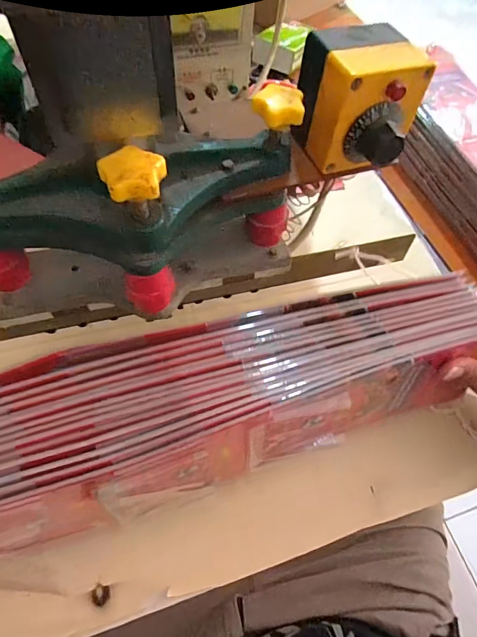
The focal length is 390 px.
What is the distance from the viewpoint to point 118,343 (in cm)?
29.1

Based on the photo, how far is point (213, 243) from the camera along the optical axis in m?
0.33

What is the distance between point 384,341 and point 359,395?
0.05 meters

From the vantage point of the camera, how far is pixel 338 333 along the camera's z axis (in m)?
0.30

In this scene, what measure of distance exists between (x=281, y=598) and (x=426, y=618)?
0.552ft

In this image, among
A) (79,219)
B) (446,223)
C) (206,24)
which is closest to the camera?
(79,219)

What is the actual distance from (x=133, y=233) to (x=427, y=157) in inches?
18.66

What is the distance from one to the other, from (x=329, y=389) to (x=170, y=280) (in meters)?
0.14

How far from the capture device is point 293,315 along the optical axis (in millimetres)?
302

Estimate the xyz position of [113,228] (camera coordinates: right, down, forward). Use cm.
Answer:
(-8.4, -6.1, 26.3)

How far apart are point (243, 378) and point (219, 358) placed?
24 millimetres

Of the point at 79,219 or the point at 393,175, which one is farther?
the point at 393,175

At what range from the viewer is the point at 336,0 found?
0.90 meters

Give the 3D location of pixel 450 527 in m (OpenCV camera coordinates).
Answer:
(0.624, 0.615, 1.148)

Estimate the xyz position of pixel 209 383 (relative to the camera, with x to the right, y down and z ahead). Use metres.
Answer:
(-0.020, 0.046, 0.277)

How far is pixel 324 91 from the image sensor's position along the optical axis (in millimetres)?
277

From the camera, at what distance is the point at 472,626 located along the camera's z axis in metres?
1.03

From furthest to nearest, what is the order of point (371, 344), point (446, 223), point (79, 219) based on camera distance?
point (446, 223), point (371, 344), point (79, 219)

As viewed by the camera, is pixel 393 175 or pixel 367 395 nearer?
pixel 367 395

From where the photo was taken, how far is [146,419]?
263 millimetres

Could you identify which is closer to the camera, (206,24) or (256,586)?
(206,24)

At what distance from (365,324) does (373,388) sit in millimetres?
52

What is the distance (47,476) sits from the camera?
236 mm
